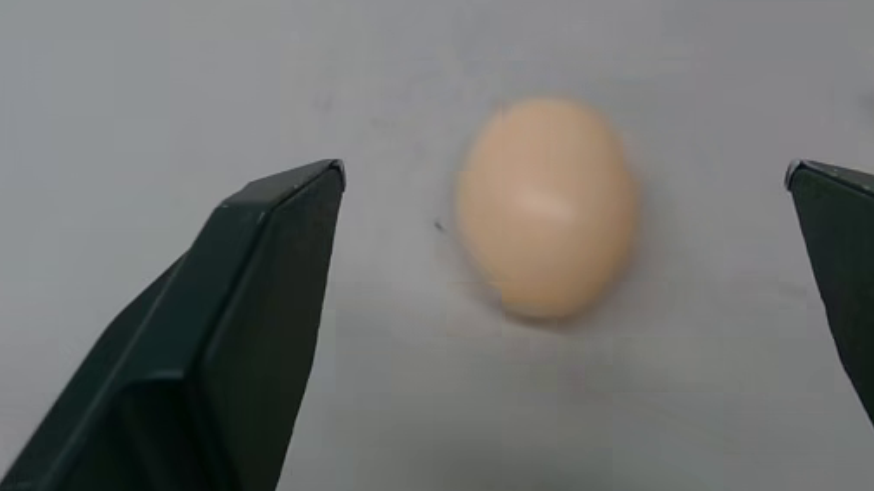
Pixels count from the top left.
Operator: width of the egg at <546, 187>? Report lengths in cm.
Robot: About 3.7cm, judging by the image.
